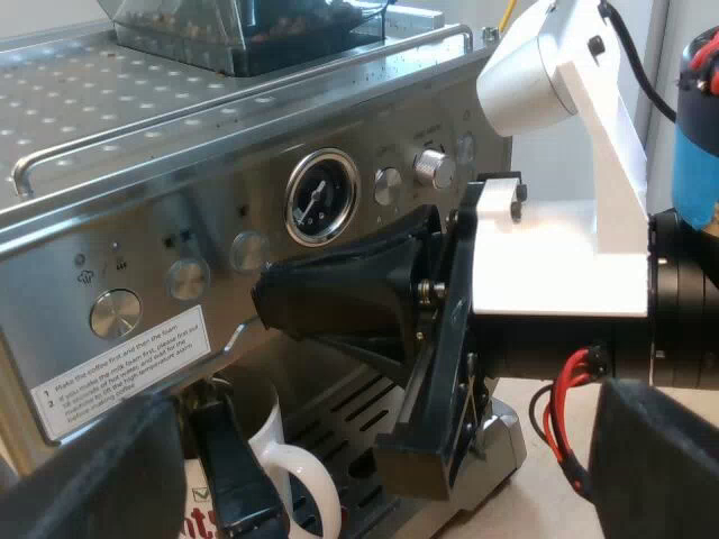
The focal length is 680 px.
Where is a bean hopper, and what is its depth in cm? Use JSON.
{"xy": [242, 29], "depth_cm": 31.8}
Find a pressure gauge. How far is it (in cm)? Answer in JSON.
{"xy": [321, 198], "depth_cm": 30.7}
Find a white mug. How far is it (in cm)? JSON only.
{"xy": [296, 472], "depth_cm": 36.2}
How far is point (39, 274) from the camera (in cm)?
22.1
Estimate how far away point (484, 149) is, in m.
0.384
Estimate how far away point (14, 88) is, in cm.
33.3
